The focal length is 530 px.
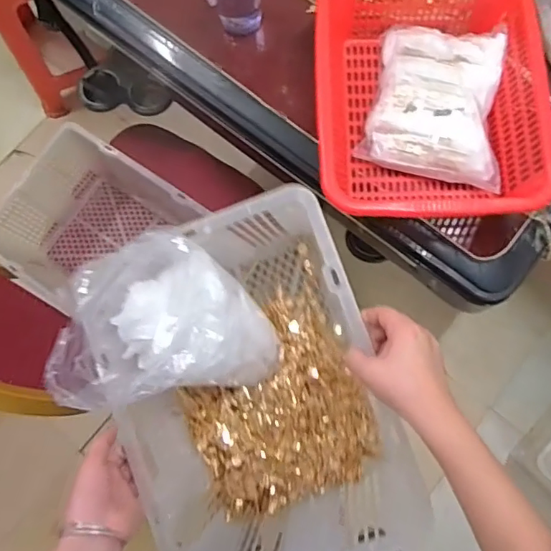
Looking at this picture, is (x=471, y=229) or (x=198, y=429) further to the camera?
(x=471, y=229)

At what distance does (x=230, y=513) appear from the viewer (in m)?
0.713

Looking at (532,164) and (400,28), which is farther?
(400,28)

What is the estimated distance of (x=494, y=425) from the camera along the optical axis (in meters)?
1.466

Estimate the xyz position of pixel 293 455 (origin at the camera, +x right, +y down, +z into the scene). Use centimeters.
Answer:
(2.4, 22.9, 68.4)

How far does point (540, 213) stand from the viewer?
2.543ft

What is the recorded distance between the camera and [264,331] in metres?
0.646

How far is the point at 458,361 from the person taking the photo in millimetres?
1478

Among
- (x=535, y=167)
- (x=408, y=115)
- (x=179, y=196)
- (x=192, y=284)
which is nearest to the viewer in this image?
(x=192, y=284)

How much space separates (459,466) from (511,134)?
51.1 centimetres

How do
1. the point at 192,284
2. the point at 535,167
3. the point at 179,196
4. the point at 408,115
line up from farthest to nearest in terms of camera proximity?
the point at 179,196 > the point at 408,115 > the point at 535,167 > the point at 192,284

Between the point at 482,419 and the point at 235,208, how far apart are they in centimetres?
119.2

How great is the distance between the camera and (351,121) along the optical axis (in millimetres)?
832

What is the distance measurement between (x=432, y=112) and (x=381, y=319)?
38.4 centimetres

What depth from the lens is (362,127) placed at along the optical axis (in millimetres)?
832

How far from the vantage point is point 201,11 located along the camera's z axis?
2.921ft

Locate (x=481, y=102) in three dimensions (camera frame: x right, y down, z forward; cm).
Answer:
(30.2, -25.5, 76.6)

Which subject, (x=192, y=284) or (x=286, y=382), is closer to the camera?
(x=192, y=284)

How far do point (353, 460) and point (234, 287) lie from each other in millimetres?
288

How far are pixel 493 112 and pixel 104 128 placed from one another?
4.084 ft

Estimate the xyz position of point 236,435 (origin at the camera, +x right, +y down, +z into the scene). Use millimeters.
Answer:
(-50, 205, 689)

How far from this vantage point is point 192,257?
0.542 meters

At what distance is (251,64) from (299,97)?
0.332ft
